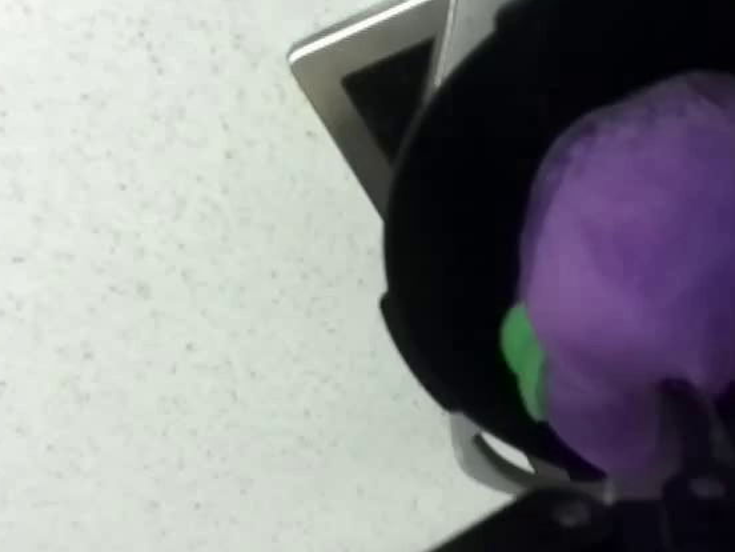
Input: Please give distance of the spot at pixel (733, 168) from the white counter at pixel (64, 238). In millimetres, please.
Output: 207 millimeters
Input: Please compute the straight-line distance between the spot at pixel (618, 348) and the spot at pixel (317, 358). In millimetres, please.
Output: 165 millimeters
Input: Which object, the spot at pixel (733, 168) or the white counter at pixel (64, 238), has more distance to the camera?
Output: the white counter at pixel (64, 238)
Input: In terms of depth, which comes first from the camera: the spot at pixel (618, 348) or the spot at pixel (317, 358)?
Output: the spot at pixel (618, 348)
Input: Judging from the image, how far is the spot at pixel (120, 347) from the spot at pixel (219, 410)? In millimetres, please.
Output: 37 millimeters
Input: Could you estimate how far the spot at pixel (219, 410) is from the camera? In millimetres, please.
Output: 329 millimeters
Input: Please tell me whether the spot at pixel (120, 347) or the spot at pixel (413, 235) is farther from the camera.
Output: the spot at pixel (120, 347)
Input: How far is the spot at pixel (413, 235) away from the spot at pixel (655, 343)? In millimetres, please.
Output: 50 millimeters
